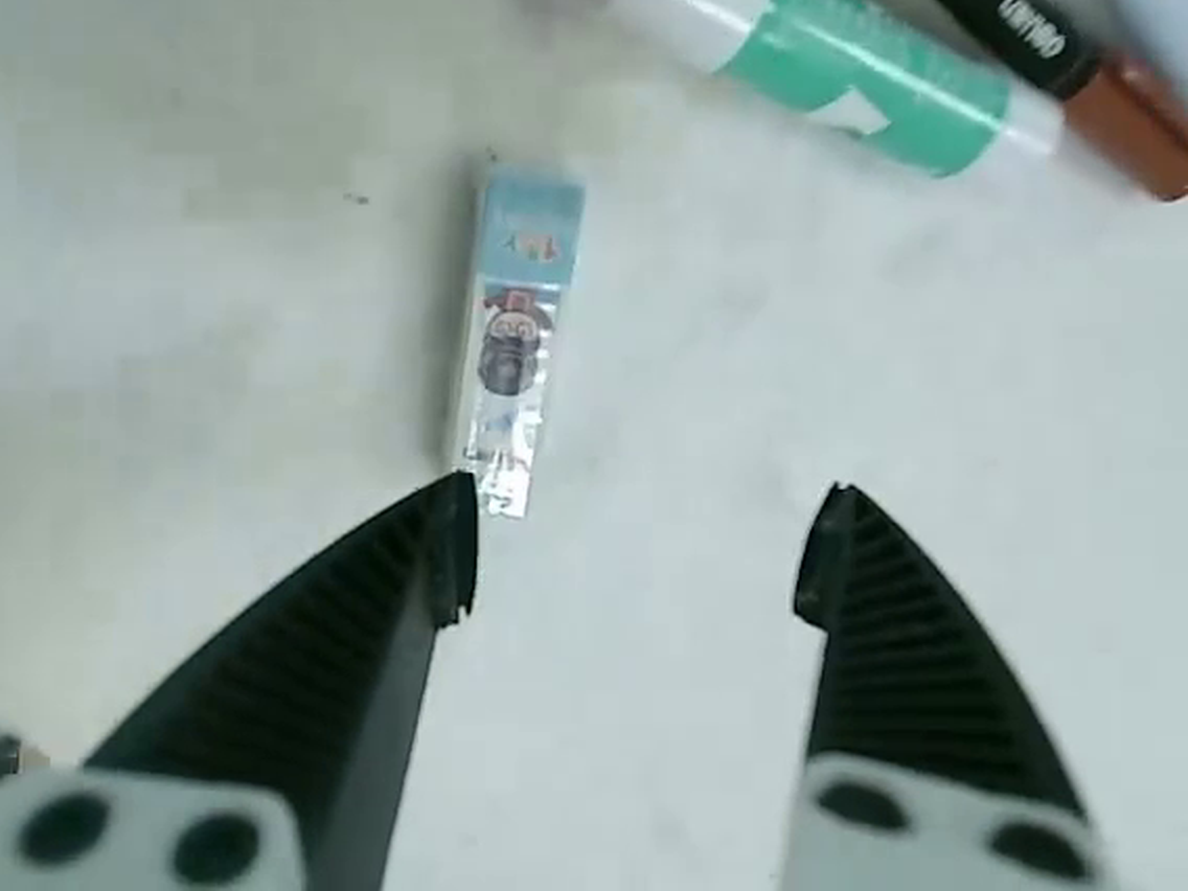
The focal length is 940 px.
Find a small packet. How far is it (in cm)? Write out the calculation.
Position in the image: (530, 212)
Edge pixels: (466, 335), (553, 348)
Size in pixels = sqrt((553 - 466)^2 + (348 - 335)^2) = 88 px
Physical size: about 1.5 cm
Depth = focal length * physical size / size in pixels = 940 * 1.5 / 88 = 16.0 cm
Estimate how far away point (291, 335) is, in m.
0.160
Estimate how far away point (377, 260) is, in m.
0.159
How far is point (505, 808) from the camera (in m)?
0.201
